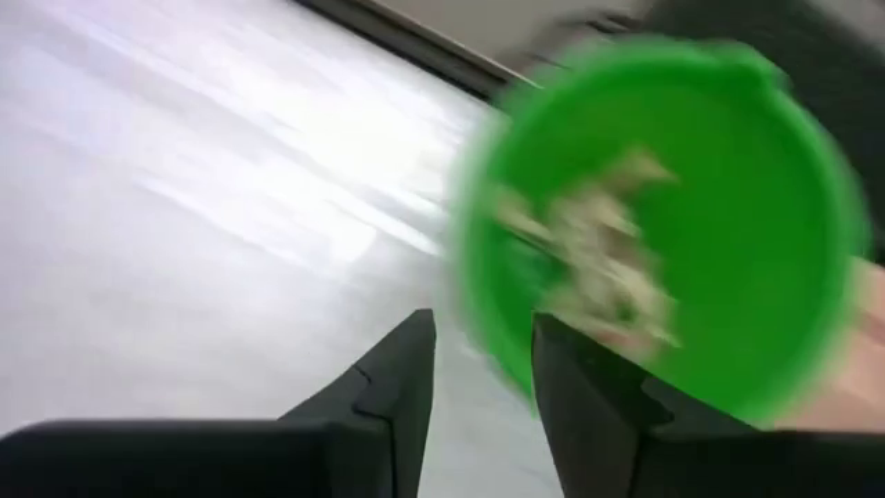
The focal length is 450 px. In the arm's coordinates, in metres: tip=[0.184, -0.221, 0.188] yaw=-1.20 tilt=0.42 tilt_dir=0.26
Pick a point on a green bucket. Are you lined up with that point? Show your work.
Green bucket: pixel (775, 208)
Spot straight below the gripper: (462, 308)
Offset right in the image: about 0.151 m
Offset up in the image: about 0.045 m
Image right, in the arm's axes = (cos(yaw), sin(yaw)) = (cos(-1.20), sin(-1.20)) = (0.362, -0.932)
Image up, in the arm's axes = (-sin(yaw), cos(yaw)) = (0.932, 0.362)
Move = offset right * image right + offset up * image up = 0.151 * (0.362, -0.932) + 0.045 * (0.932, 0.362) = (0.097, -0.124) m
Goal = tip + move = (0.184, -0.221) + (0.097, -0.124) = (0.281, -0.345) m
Distance to move = sqrt(0.097^2 + (-0.124)^2) = 0.157 m
Lined up (within 0.02 m)? 0.157 >= 0.02, so no
